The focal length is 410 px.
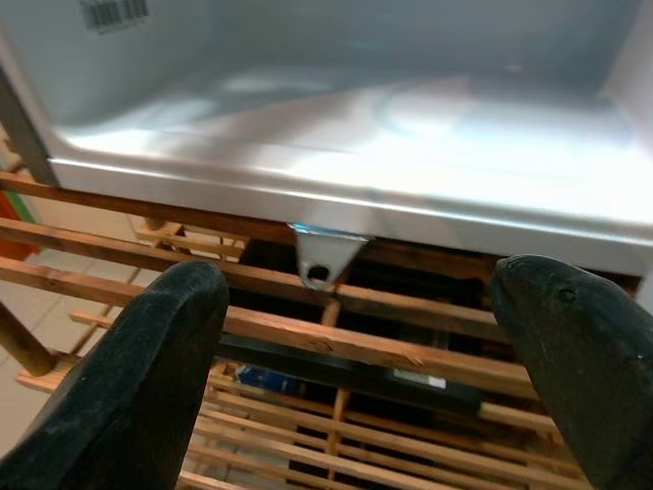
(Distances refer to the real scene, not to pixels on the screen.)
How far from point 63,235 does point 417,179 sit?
20.9 cm

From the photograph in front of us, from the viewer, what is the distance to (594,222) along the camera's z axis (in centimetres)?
20.0

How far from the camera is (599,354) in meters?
0.07

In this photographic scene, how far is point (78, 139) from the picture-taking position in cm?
25.5

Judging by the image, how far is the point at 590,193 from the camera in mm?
211

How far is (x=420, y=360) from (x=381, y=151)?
0.12m

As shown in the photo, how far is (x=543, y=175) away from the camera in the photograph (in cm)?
22.5

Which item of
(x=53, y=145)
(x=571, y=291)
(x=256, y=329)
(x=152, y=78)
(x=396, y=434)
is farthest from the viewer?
(x=396, y=434)

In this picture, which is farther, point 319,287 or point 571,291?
point 319,287

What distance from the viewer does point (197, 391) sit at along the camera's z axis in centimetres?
7.9

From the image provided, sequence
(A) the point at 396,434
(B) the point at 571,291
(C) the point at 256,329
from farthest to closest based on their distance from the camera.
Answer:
(A) the point at 396,434
(C) the point at 256,329
(B) the point at 571,291

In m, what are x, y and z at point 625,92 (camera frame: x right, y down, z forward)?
(0.199, -0.097, 0.277)

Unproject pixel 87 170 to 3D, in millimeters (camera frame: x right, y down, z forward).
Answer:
(-151, -43, 261)

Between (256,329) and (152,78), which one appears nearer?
(256,329)

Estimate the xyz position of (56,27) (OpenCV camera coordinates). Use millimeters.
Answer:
(-157, -122, 241)

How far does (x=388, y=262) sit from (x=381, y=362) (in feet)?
0.20

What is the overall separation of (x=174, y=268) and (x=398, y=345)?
13.7 centimetres

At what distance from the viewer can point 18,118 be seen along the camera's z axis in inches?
9.78

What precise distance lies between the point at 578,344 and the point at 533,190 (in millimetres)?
164

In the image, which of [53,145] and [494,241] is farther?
[53,145]

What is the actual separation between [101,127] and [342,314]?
0.19 metres

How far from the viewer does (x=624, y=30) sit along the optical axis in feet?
0.98

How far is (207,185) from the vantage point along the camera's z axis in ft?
0.80
